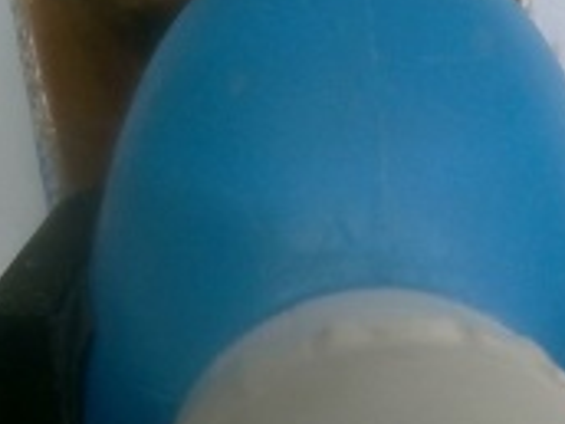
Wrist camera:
### What depth would a depth sensor at the camera report for the point at (116, 31) in millimeters? Tell me briefly.
The z-distance from the camera to the point at (116, 31) is 199mm.

### how much farther is the point at (57, 159) compared to the point at (451, 179)
(Unit: millimeters) Tell me briefly.
The front-to-back separation from the point at (451, 179) back to the point at (57, 159) is 77mm.

### Compute the norm of the vector from the point at (57, 159) to the point at (560, 317). (Unit: millimeters) Tell me briefly.
Measured point to point, the point at (57, 159) and the point at (560, 317) are 111mm apart.

### At what distance from the camera does the point at (405, 159) appear in millimeters? Tell me briefly.
The estimated depth of the point at (405, 159) from the camera is 76mm.

### What's the depth of the point at (405, 47) in this frame in millimeters? Tell me briefly.
From where the picture was taken, the point at (405, 47) is about 82mm away.

### Tell me if the point at (560, 317) is nearer to the camera than 50mm.
No

### Checking: how far is the point at (142, 422) from my camera right now in millimeters? Tell me briefly.
Along the camera's viewing axis, the point at (142, 422) is 74mm out.

